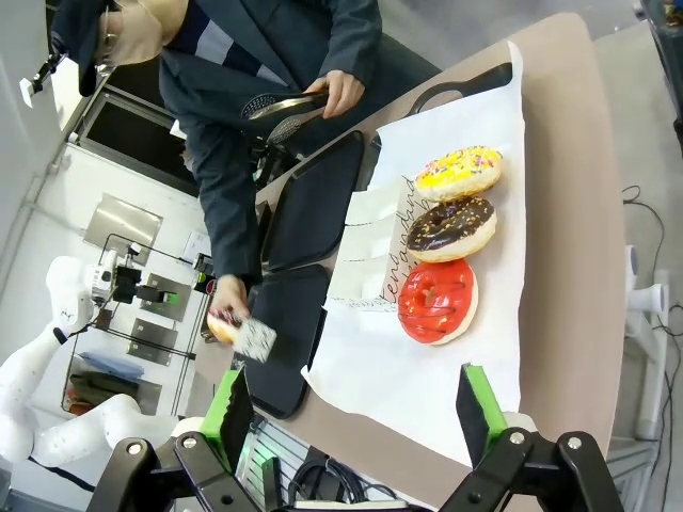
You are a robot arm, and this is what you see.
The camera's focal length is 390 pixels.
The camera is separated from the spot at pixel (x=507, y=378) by 278 millimetres.
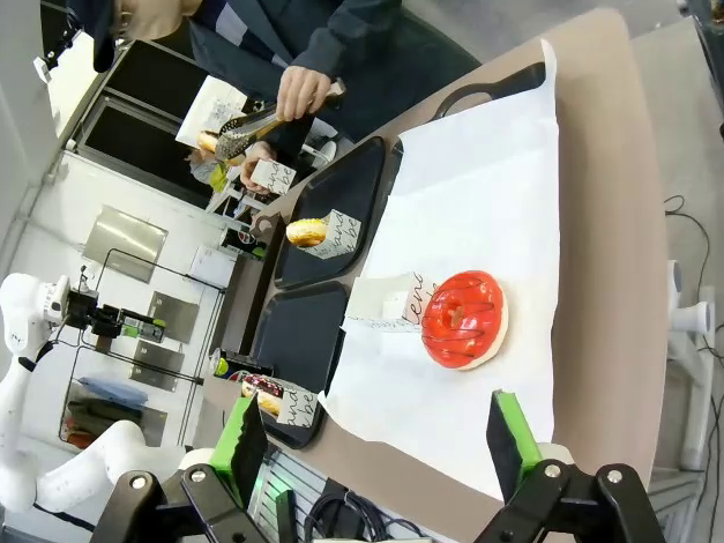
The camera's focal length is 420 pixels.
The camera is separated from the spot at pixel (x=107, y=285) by 3671 millimetres.
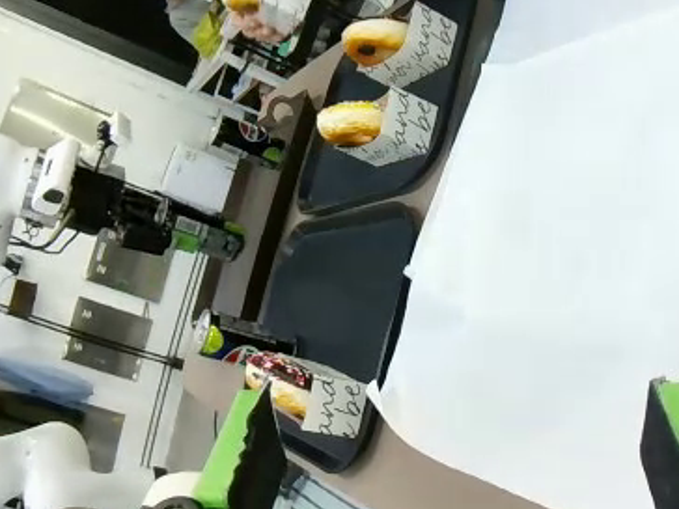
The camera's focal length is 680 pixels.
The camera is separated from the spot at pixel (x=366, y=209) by 726 millimetres.
